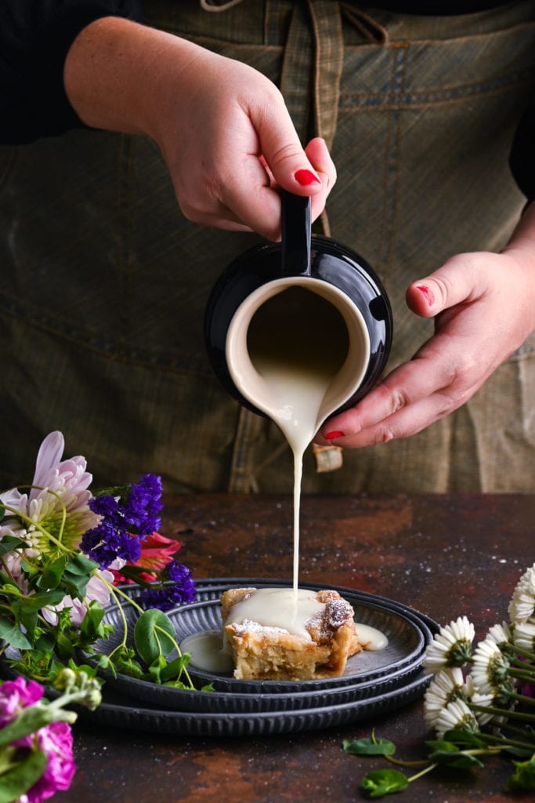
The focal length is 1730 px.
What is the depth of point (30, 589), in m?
0.910
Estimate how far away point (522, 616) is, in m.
0.899
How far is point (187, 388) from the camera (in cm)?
139.9
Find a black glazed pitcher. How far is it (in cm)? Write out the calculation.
Location: (299, 313)
Edges: (211, 292), (391, 336)
Size in the image = sqrt((391 - 211)**2 + (336 - 292)**2) = 185 px
Real size ~ 10.5 cm
Distance from the camera = focal length * real size / size in the image = 1730 * 10.5 / 185 = 98.2 cm
